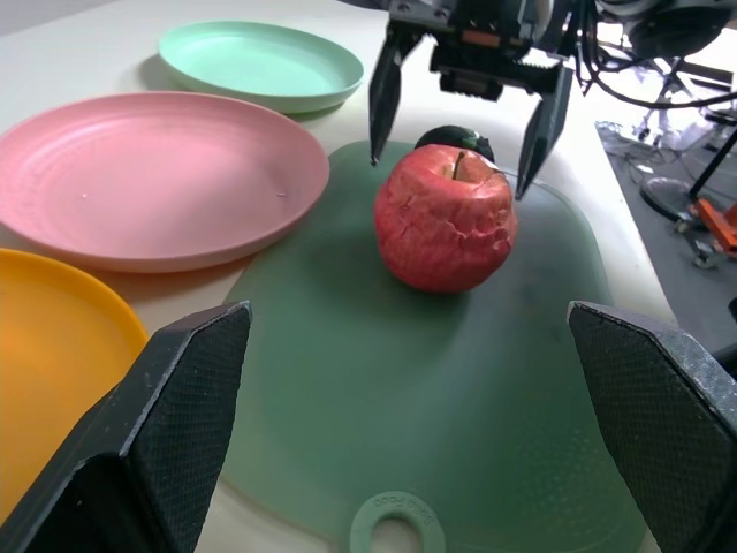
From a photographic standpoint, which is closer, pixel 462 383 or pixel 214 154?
pixel 462 383

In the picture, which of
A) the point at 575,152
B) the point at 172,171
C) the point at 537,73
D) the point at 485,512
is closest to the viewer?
the point at 485,512

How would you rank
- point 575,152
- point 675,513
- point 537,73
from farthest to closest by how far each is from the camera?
point 575,152 > point 537,73 > point 675,513

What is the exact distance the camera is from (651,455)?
7.2cm

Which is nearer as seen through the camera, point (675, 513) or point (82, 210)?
point (675, 513)

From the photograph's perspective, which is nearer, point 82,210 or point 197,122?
point 82,210

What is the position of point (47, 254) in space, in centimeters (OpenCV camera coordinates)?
(-15.3, -1.2, 21.5)

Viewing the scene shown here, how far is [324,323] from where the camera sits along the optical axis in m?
0.228

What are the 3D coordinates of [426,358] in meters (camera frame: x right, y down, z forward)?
(0.028, 0.039, 0.222)

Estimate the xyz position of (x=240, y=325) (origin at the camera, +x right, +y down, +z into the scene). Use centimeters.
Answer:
(-2.6, 1.0, 9.3)

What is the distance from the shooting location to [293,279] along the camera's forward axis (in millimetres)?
246

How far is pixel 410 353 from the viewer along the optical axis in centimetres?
22.3

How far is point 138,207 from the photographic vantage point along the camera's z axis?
265 millimetres

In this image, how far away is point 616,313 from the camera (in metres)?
0.088

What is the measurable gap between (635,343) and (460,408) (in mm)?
136

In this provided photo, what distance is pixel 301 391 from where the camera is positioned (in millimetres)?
197

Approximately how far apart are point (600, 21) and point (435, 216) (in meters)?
0.305

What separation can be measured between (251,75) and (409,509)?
1.358ft

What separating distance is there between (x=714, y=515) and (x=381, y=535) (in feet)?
0.400

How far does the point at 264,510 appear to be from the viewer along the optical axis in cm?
16.0

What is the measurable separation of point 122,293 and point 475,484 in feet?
0.600

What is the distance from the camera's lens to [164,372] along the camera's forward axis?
0.065 m

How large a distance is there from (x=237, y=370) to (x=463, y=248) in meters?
0.145
